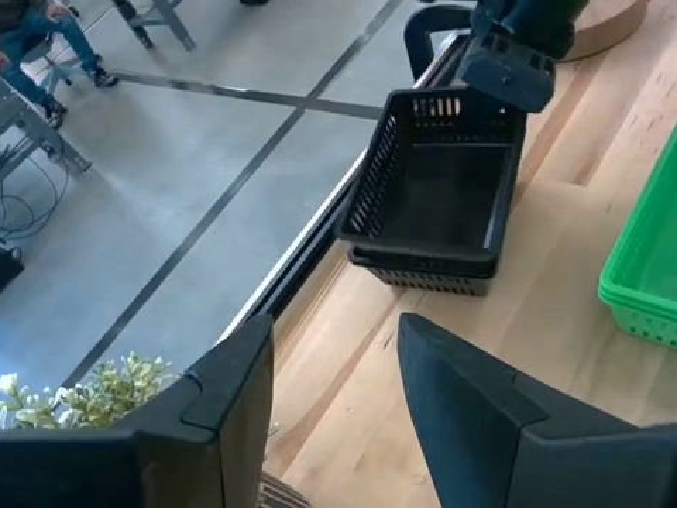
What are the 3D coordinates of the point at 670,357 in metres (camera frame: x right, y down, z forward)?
(0.211, 0.066, 0.306)

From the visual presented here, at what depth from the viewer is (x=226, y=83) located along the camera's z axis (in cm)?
278.6

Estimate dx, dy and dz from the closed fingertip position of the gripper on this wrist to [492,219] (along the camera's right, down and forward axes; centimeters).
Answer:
(11.1, -4.5, 23.5)

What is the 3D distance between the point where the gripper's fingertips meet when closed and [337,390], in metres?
0.279

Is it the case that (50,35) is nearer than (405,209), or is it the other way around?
(405,209)

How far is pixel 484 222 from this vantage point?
1.328ft

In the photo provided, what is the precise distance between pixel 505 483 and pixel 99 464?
0.181ft

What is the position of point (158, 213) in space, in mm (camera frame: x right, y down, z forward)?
(-915, -204, 2252)

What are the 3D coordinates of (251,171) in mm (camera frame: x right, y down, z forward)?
(-418, -395, 2166)

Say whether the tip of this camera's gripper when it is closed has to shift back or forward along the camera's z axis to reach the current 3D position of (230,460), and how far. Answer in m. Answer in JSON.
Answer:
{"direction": "back", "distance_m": 0.049}

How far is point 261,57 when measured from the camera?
9.277 feet

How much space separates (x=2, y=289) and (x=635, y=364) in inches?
113.63

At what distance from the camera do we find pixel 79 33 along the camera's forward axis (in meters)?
3.147

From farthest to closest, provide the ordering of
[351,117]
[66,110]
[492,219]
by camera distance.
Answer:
[66,110]
[351,117]
[492,219]

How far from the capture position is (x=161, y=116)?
2853mm

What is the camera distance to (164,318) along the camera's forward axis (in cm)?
180.1

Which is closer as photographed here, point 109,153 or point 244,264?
point 244,264

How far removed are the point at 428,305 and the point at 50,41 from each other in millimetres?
3634

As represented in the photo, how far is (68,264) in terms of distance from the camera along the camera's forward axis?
2270 mm

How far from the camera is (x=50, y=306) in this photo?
6.954 ft

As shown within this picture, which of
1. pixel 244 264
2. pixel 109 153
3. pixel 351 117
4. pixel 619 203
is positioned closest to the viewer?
pixel 619 203

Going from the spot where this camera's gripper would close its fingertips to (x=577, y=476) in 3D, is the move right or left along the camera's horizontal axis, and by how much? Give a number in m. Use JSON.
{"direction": "right", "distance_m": 0.026}

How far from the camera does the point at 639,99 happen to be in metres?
0.432

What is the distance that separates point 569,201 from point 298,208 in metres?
1.548

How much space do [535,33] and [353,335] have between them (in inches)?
10.42

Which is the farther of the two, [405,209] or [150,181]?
[150,181]

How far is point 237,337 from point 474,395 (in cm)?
4.4
